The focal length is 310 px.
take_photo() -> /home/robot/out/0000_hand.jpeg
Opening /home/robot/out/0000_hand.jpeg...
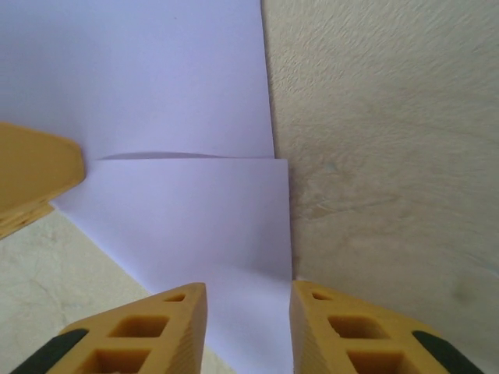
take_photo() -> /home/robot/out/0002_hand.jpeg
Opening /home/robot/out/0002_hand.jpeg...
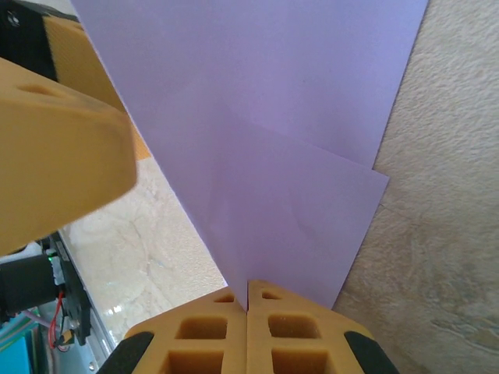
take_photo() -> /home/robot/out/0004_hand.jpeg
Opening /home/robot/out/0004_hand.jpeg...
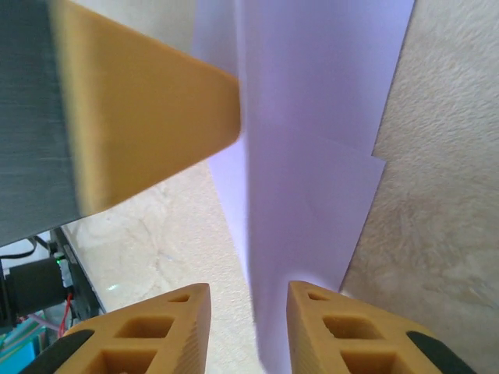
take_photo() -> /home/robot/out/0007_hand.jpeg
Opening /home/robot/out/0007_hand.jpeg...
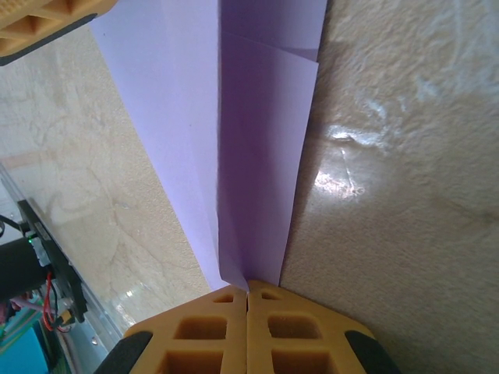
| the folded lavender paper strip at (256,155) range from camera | 7 centimeters |
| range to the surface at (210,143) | 9 centimeters |
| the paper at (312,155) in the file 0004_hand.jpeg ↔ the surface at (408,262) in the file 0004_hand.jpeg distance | 4 centimeters |
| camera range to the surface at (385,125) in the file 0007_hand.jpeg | 5 centimeters |
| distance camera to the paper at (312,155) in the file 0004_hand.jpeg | 10 centimeters |
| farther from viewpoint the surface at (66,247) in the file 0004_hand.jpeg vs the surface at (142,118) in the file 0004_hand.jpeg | The surface at (66,247) in the file 0004_hand.jpeg |
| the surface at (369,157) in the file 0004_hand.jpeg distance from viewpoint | 9 centimeters |
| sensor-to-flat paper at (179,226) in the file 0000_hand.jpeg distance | 12 centimeters |
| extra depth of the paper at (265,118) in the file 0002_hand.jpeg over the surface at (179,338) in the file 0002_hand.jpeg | 3 centimeters |
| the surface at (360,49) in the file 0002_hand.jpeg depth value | 7 centimeters |
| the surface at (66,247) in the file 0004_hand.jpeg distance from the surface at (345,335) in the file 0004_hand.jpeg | 44 centimeters |
